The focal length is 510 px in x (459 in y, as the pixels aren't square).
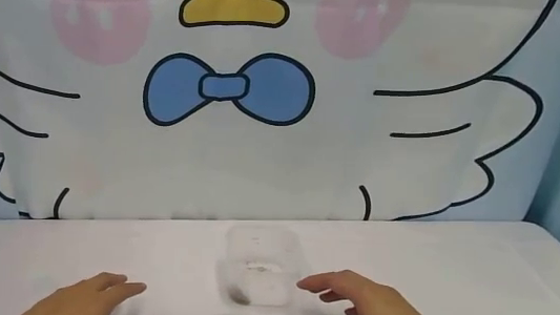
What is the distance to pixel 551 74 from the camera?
0.710m

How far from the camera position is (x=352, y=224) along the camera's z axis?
79.9 cm

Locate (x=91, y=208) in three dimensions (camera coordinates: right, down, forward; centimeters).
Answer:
(-26.5, 8.1, 69.3)

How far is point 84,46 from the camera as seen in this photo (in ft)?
1.811

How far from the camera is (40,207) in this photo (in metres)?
0.672

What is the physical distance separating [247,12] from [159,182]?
273mm

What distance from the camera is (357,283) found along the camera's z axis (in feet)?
1.803

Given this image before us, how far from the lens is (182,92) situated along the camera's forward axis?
63.6 cm

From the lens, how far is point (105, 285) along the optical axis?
0.494m

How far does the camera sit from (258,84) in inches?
25.71

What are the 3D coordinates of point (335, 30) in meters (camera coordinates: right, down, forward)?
(0.058, -0.157, 0.613)

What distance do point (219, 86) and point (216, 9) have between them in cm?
10.8

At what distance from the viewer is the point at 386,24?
64.4 centimetres

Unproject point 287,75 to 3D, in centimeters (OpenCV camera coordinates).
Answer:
(0.7, -10.9, 64.1)
